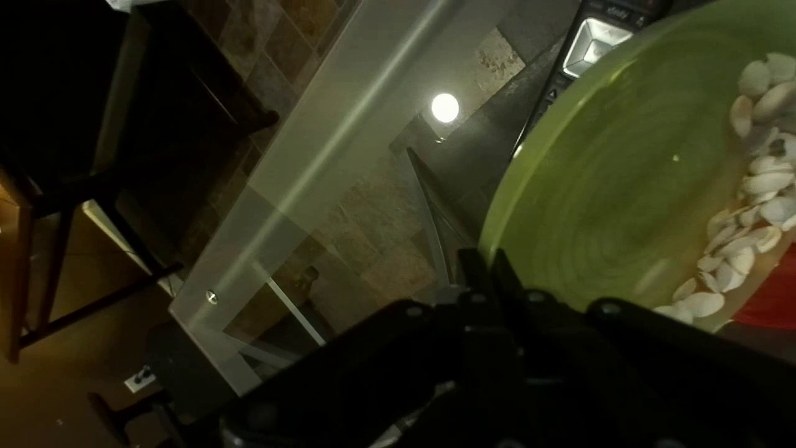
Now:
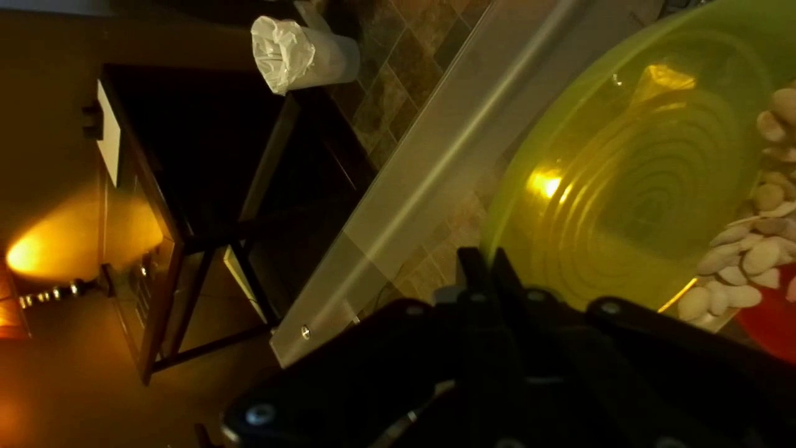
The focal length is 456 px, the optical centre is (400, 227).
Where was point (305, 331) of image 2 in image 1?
[210, 295]
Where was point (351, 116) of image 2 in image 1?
[216, 35]
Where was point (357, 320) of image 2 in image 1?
[272, 282]
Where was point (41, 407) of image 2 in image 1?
out of view
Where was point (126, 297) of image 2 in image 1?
out of view
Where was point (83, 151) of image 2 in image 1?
out of view
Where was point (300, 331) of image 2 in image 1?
[205, 296]
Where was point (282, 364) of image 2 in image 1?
[189, 329]
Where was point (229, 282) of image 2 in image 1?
[97, 236]
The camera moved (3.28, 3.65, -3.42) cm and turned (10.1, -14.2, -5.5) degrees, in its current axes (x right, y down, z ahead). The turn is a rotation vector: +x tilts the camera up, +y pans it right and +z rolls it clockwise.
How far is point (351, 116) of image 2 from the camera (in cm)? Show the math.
Match in image 1: (216, 35)
Lens distortion: small
With the camera's turn undone = (216, 35) rotated by (-10.1, 14.2, 5.5) degrees = (357, 123)
Shift in y = 123 - 116 = 7 px, too small to triangulate
Depth by eye ≈ 181.9 cm
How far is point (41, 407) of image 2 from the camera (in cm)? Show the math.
Match in image 1: out of view, so can't triangulate
Depth by eye ≈ 163.8 cm
